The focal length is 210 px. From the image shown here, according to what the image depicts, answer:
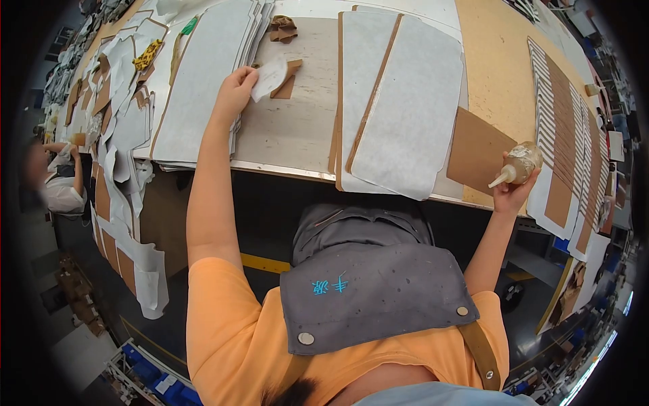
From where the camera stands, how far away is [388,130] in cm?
36.5

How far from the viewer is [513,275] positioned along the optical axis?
86.9 cm

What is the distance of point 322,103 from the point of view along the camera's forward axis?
373 mm

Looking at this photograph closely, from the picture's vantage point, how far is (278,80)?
0.888 ft

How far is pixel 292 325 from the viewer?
166 millimetres

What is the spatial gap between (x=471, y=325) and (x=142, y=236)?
845 millimetres

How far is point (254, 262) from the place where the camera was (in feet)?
5.18

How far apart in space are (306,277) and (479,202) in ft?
1.28

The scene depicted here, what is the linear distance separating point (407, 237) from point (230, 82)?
0.43 meters

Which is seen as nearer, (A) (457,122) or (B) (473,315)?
(B) (473,315)

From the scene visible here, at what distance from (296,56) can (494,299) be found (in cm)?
58.4

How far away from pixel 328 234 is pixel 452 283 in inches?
9.43

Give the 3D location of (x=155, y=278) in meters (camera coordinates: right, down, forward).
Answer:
(-0.630, 0.297, 0.510)

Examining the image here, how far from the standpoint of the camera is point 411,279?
22.8cm

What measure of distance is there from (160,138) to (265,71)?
28.3 centimetres

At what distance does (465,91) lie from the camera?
0.35 m

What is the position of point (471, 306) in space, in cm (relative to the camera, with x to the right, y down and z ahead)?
(17.1, 13.3, 18.2)

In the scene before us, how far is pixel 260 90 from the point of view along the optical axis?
0.966ft

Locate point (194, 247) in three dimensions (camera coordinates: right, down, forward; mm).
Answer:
(-199, 75, 254)
